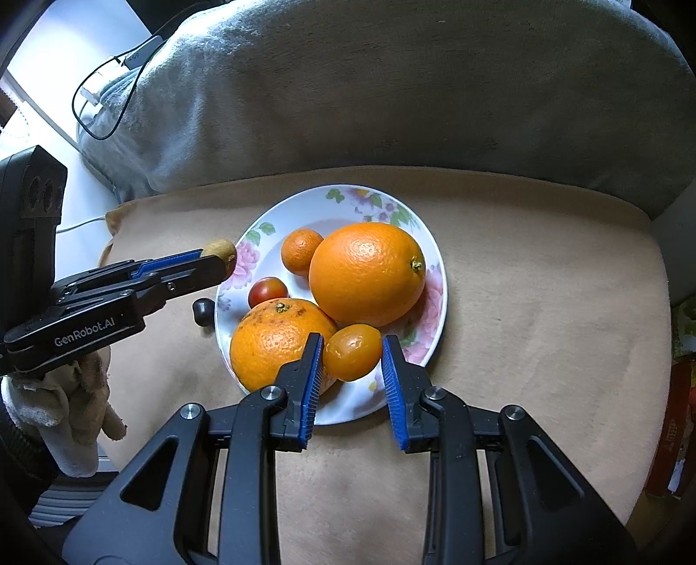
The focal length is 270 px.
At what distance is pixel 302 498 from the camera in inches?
6.03

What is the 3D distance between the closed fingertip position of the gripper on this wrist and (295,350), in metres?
0.033

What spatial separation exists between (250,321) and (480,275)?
0.528 feet

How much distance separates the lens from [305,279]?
21.8 cm

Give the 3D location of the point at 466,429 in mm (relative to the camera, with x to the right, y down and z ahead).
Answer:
(32, 43, 60)

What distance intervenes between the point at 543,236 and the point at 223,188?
1.135 feet

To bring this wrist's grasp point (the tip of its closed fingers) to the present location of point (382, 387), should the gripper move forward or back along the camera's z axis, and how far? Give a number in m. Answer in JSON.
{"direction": "forward", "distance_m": 0.024}

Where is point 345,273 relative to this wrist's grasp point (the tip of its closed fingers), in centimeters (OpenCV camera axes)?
(-0.4, -3.7, 1.4)

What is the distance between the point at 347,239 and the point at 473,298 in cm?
10.0

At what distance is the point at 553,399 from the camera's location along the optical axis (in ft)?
0.436

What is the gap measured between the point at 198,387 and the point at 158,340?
94 millimetres

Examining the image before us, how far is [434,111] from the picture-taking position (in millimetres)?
156

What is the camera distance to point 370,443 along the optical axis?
6.32 inches

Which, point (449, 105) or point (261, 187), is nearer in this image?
point (449, 105)

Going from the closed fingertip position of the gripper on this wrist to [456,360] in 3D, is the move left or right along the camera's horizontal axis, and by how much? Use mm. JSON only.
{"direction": "right", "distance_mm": 71}

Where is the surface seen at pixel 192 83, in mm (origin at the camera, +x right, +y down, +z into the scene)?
(-131, -158, 148)

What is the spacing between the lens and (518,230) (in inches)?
7.07

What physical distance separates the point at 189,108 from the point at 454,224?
253mm

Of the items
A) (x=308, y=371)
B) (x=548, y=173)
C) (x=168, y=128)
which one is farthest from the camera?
(x=168, y=128)

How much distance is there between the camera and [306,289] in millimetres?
215

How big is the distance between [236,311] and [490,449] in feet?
0.662

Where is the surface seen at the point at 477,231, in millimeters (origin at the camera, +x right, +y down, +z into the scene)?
(98, -34, 190)

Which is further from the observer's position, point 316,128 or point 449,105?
point 316,128

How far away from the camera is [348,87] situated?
15.2cm

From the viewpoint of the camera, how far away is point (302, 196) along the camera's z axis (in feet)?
0.724

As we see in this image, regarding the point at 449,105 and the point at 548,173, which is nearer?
the point at 449,105

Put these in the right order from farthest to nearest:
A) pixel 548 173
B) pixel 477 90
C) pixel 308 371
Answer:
pixel 548 173 → pixel 477 90 → pixel 308 371
